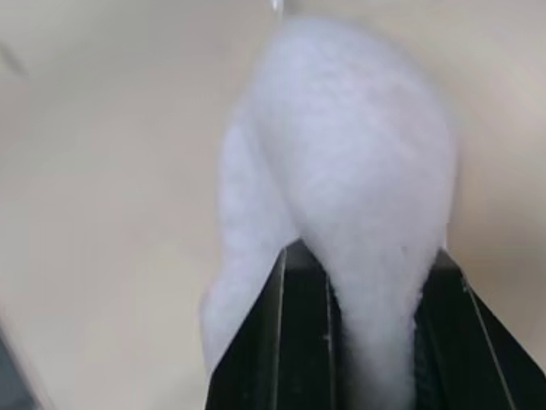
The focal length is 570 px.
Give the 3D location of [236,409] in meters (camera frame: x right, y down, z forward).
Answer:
(-0.004, 0.022, 0.061)

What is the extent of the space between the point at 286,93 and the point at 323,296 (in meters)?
0.034

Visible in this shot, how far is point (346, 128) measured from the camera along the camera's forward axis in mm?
79

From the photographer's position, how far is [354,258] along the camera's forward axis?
0.071 metres

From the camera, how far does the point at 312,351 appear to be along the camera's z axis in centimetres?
6.2

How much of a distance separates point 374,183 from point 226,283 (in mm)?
36

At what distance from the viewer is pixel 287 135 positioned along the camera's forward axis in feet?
0.267

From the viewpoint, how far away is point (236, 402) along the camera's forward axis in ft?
0.203

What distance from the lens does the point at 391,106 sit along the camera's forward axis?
0.085m

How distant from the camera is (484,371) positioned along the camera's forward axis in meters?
0.061

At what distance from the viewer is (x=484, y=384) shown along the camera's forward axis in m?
0.060

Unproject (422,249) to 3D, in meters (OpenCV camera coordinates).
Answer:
(0.019, 0.006, 0.072)

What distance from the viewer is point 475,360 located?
0.062m

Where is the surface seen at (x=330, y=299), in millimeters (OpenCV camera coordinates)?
(7, 11, 68)

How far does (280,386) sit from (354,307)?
0.045 feet

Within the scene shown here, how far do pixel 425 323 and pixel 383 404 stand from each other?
1.1 cm
